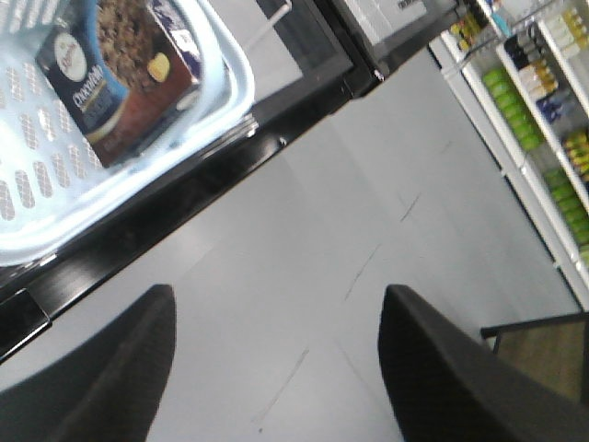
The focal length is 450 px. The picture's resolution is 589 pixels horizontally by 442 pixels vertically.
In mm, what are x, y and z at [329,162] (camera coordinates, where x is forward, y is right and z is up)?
(2152, 218, 184)

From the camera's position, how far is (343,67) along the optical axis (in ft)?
2.703

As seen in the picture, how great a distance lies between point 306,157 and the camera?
2.054 m

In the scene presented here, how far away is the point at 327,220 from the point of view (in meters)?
1.987

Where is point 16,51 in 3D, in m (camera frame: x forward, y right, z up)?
(0.377, -0.220, 0.124)

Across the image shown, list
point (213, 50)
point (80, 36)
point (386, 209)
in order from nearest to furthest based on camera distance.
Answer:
point (213, 50)
point (80, 36)
point (386, 209)

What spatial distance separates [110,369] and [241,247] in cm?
154.3

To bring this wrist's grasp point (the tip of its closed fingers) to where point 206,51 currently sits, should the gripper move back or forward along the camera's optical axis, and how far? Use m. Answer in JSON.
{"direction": "forward", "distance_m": 0.098}

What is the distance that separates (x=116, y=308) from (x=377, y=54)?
935 mm

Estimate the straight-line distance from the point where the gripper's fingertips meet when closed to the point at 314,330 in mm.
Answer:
1657

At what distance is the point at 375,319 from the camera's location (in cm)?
192.1

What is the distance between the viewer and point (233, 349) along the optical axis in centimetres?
144.5

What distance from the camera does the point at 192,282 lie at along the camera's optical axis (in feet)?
4.699

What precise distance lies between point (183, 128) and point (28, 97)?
0.189m

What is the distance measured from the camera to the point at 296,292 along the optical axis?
171.7 centimetres

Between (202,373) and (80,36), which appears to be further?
(202,373)

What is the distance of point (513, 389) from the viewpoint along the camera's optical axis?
0.249 feet

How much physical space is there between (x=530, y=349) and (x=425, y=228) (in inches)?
30.31

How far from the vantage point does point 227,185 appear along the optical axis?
0.537m

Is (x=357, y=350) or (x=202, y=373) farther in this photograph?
(x=357, y=350)

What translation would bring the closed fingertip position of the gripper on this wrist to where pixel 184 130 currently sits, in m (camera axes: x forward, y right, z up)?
(0.164, -0.062, 0.075)

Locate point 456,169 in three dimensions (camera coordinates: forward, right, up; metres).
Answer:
(3.130, 1.195, 0.215)

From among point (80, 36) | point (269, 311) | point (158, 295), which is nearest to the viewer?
point (158, 295)

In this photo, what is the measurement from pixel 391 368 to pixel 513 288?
3346 mm

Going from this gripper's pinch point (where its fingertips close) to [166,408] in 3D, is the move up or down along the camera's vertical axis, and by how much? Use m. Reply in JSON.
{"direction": "down", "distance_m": 0.534}

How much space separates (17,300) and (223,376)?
1141mm

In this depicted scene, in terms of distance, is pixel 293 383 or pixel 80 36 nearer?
pixel 80 36
